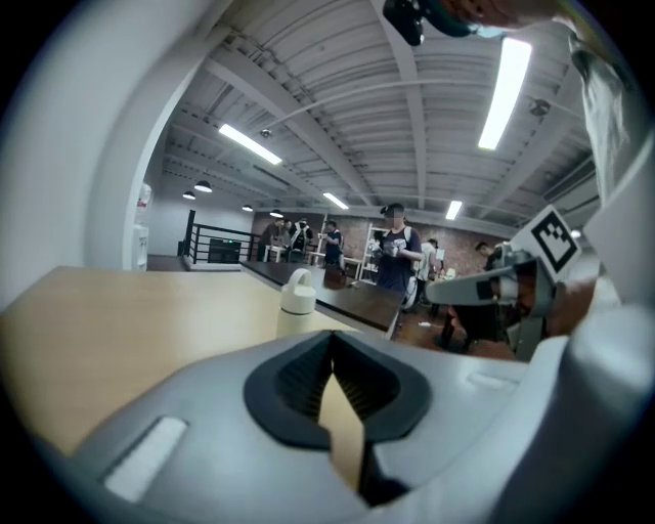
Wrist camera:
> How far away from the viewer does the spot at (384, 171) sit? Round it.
Roughly 3.15 m from the viewpoint.
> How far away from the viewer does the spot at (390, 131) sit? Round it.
Roughly 1.91 m from the viewpoint.
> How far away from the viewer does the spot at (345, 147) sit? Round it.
Roughly 2.62 m from the viewpoint.
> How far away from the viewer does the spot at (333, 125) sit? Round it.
Roughly 2.05 m from the viewpoint.
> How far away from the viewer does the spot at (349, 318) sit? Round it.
Roughly 0.62 m from the viewpoint.
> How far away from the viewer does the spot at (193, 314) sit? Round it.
Roughly 0.35 m from the viewpoint.
